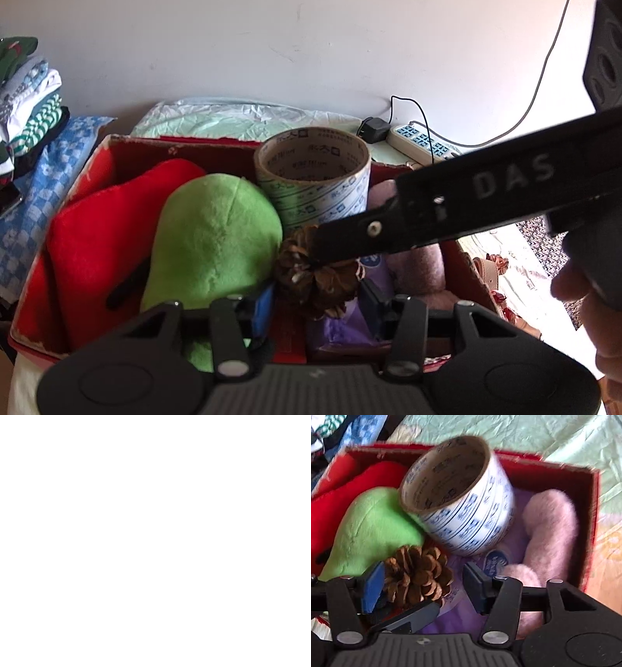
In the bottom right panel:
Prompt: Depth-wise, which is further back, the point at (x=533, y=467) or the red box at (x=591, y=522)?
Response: point at (x=533, y=467)

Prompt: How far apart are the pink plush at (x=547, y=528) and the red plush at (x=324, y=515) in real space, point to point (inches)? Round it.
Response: 8

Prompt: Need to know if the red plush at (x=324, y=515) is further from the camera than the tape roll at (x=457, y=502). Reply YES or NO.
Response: YES

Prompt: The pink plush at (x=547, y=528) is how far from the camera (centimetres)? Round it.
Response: 16

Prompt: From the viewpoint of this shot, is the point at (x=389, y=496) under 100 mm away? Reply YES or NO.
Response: NO

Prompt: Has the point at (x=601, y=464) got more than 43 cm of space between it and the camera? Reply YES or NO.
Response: NO

